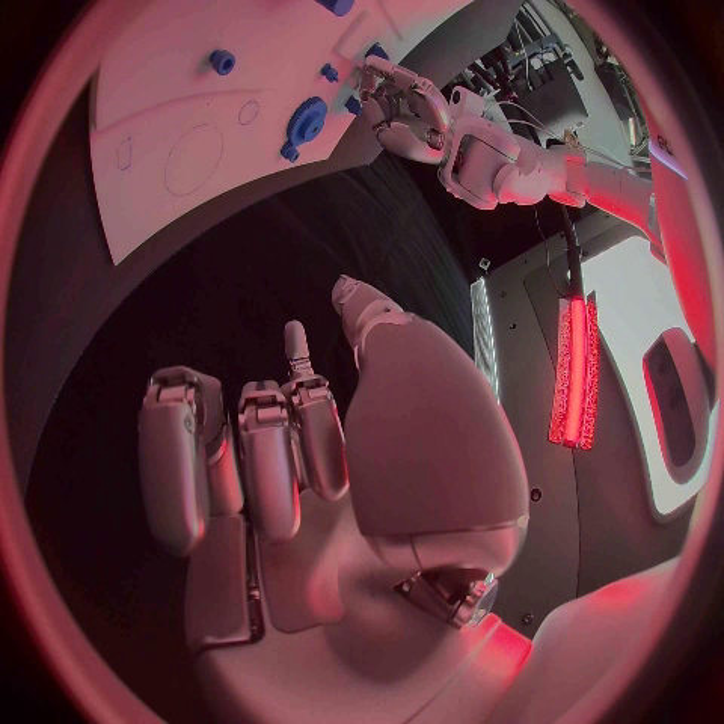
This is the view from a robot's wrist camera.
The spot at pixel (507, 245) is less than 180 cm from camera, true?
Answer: no
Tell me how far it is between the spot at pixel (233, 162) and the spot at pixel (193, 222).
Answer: That's roughly 84 mm.
